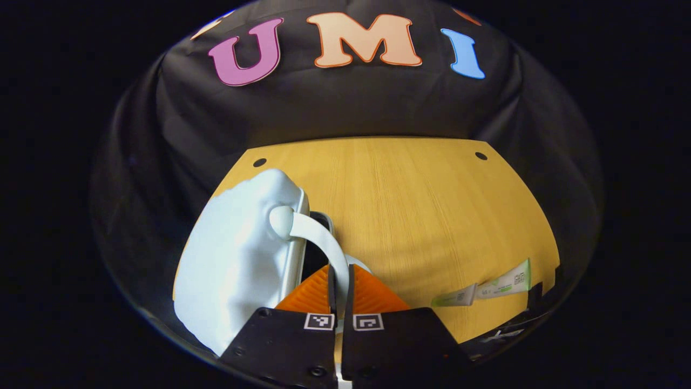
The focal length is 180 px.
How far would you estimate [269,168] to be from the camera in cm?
54.5

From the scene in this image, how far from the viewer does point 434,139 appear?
58.3 centimetres

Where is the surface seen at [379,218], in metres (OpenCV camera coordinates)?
(0.076, 0.049, 0.366)

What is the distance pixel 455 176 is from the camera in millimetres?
430

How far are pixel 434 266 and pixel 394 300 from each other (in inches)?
9.72

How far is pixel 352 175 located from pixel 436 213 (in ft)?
0.821

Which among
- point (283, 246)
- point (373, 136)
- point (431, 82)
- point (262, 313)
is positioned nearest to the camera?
point (262, 313)

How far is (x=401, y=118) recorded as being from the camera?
531 mm

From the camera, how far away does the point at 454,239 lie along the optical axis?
30.2cm

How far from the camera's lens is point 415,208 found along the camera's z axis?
374 millimetres

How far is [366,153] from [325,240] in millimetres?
464

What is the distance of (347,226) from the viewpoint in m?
0.361

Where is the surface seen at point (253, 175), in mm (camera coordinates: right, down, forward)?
(-310, -88, 529)

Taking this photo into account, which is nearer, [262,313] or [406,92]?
[262,313]

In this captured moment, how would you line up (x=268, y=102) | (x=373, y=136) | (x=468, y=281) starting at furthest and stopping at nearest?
(x=373, y=136) > (x=268, y=102) > (x=468, y=281)

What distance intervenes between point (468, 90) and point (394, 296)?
0.724m

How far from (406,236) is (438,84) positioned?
56.2 centimetres

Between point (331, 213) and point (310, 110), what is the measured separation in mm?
415

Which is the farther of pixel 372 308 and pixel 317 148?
pixel 317 148

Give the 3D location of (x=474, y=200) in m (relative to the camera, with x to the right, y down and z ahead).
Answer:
(0.342, 0.006, 0.362)

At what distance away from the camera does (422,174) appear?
0.449 metres

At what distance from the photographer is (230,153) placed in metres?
0.660

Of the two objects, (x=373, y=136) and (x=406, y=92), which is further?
(x=373, y=136)
